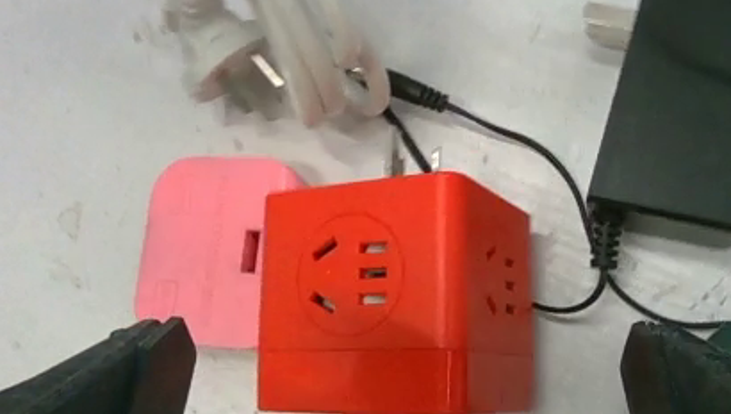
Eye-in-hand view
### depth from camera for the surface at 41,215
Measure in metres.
Approximately 0.312m

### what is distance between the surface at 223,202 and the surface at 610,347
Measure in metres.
Approximately 0.134m

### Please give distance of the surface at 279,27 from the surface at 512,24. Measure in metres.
Approximately 0.089m

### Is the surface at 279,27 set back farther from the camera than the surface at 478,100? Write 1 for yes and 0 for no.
0

